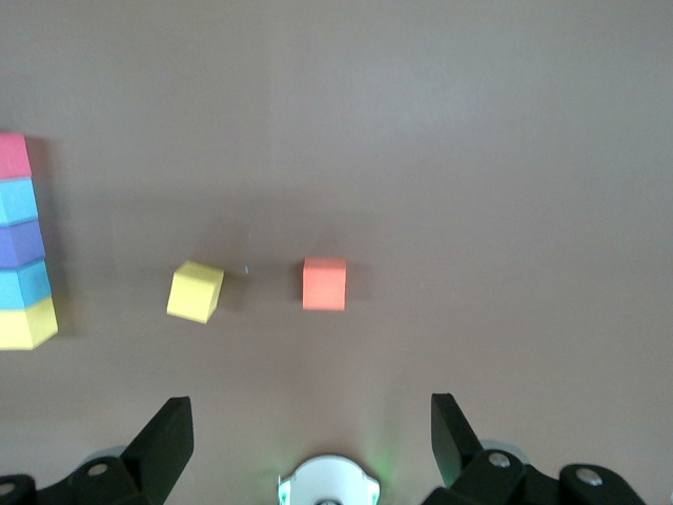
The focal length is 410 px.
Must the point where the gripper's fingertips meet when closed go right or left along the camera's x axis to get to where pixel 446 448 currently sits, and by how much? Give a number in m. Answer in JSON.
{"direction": "right", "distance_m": 0.045}

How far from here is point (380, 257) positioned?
0.647 m

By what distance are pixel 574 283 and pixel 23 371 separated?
37.07 inches

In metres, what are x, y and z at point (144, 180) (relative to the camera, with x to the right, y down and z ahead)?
(-0.291, -0.110, 0.606)

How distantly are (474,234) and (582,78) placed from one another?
266mm

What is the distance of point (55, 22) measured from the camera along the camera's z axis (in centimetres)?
54.5

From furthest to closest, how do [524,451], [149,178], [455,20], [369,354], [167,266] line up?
[524,451]
[369,354]
[167,266]
[149,178]
[455,20]

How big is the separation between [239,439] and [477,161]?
62.8 cm

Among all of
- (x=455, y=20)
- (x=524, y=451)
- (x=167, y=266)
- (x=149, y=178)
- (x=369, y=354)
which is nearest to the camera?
(x=455, y=20)

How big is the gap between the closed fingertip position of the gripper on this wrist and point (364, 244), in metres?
0.486

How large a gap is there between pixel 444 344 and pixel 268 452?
0.378m

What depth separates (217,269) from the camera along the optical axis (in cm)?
64.7

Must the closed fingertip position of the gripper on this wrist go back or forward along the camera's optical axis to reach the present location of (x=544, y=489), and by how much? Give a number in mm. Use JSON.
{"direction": "back", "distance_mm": 64}

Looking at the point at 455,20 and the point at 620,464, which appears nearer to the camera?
the point at 455,20

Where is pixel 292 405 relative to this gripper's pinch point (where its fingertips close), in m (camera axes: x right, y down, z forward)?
(-0.071, 0.208, 0.555)

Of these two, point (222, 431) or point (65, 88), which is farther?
point (222, 431)

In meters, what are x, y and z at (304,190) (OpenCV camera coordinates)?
(-0.052, -0.095, 0.616)

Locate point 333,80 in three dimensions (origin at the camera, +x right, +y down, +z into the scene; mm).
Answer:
(-7, -246, 574)

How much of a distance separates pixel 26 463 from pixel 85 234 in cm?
46.6

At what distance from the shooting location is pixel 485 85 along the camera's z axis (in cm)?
57.9

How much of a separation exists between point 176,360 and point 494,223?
572 millimetres

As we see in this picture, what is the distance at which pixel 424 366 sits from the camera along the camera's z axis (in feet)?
2.306

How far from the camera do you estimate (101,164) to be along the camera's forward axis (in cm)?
59.8

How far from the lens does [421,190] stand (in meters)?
0.619

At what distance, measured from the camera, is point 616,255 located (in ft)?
2.141

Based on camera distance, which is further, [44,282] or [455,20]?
[44,282]

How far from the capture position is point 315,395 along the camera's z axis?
714mm
